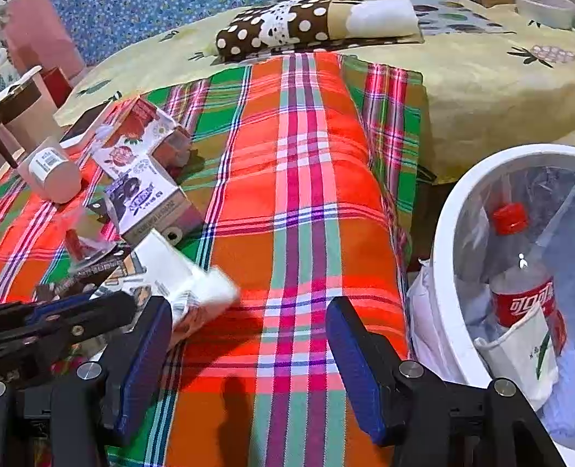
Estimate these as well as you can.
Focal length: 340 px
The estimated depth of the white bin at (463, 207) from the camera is 20.0 cm.
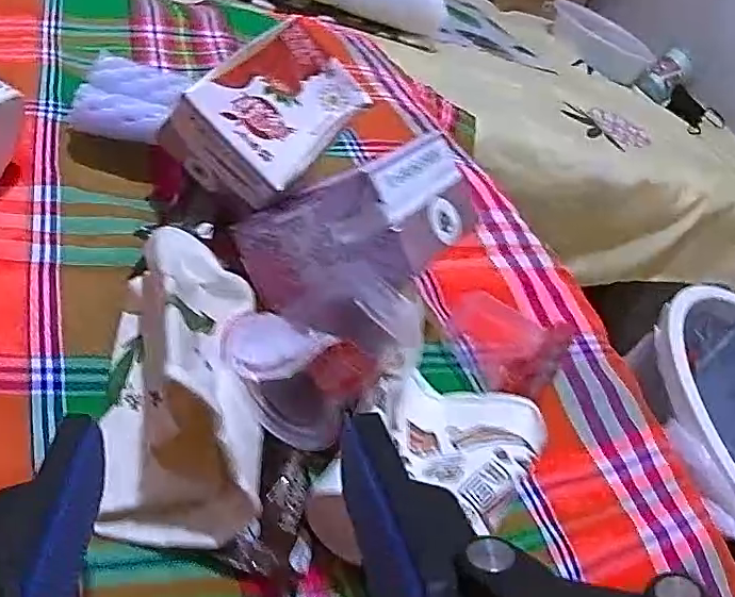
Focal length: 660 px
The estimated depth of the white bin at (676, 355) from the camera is 34.8 cm.
